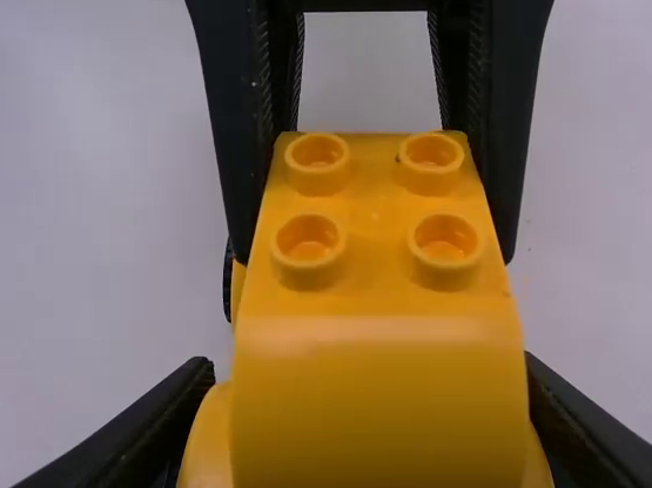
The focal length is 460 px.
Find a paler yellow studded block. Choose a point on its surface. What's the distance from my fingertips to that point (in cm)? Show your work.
Where the fingertips would meet: pixel (359, 380), depth ≈ 9.5 cm
Paler yellow studded block: pixel (380, 370), depth ≈ 5.4 cm
Ahead = object depth − fingertip depth = 5.4 − 9.5 = -4.1 cm
Right of the fingertips ≈ 0.2 cm
Down from the fingertips ≈ -1.6 cm
Straight-line distance = √(ahead² + right² + down²) = √((-4.1)² + 0.2² + (-1.6)²) = 4.4 cm
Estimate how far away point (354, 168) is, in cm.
7.6
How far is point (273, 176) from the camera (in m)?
0.076
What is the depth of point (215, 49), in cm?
7.0
